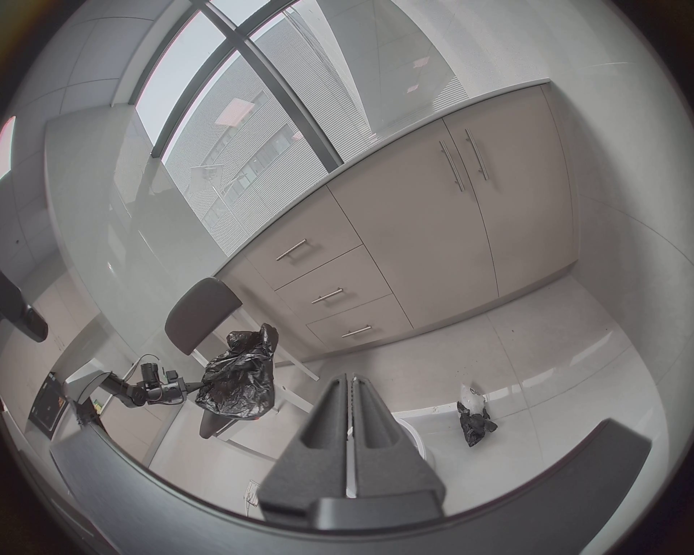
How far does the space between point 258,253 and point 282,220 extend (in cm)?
18.6

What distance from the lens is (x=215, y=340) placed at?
1.12m

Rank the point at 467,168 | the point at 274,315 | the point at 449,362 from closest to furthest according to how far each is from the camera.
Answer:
the point at 467,168
the point at 449,362
the point at 274,315

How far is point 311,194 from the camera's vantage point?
1.770ft

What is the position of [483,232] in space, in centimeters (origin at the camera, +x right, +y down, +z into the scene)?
(43.6, -14.5, 50.7)

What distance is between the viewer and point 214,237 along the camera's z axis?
51.87 inches

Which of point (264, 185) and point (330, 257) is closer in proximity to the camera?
point (330, 257)

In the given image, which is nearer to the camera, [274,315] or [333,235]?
[333,235]

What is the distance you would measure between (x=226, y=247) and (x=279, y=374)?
107.2 cm

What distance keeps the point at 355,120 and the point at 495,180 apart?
28.97 inches

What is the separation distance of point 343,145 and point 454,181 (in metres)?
0.66

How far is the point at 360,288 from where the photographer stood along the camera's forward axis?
70.6 cm

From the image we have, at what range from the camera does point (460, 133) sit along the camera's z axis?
0.37 m

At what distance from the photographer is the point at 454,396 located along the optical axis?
54.3cm

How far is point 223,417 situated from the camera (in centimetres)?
43.4

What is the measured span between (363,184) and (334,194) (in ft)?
0.29

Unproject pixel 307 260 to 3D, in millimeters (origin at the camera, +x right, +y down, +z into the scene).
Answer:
(-145, -64, 674)

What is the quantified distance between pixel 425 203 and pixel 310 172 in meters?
0.71

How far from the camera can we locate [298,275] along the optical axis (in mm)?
718

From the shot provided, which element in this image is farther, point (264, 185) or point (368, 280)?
point (264, 185)

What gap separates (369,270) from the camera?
2.154ft

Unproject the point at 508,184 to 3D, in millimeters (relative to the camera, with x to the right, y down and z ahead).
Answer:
(477, -277, 409)

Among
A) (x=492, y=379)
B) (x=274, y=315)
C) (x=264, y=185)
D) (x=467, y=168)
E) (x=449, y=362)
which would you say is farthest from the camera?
(x=264, y=185)
